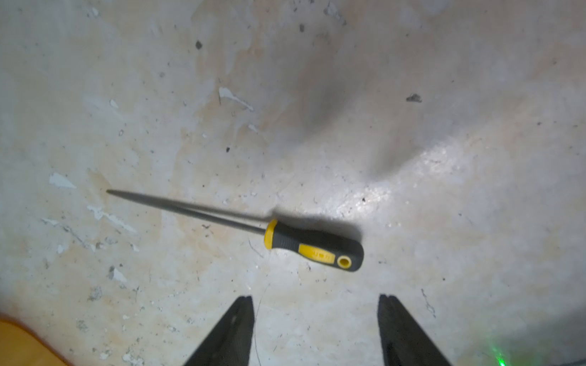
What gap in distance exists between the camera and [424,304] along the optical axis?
164 mm

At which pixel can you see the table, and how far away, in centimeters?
[474, 76], 10.7 centimeters

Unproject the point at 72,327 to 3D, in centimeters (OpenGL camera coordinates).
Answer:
(-21.2, -13.0, -24.7)

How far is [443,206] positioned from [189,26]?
0.165 meters

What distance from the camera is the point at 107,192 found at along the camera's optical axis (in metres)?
0.174

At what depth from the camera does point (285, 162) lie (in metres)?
0.141

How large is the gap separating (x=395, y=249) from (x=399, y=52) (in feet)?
0.351

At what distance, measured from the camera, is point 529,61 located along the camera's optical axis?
0.101 m

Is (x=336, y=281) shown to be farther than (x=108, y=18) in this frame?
Yes

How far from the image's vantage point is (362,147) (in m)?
0.130

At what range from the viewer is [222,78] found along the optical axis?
0.422ft

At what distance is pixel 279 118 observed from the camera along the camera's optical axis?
0.432 ft

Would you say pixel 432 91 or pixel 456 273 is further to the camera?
pixel 456 273

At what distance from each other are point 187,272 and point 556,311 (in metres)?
0.256

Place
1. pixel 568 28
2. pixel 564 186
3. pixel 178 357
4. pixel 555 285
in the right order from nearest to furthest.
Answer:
pixel 568 28
pixel 564 186
pixel 555 285
pixel 178 357

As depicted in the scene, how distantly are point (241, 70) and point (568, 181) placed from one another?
18.0cm

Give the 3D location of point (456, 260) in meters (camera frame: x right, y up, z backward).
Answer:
(0.103, -0.045, -0.147)

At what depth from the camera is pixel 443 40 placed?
10.4cm
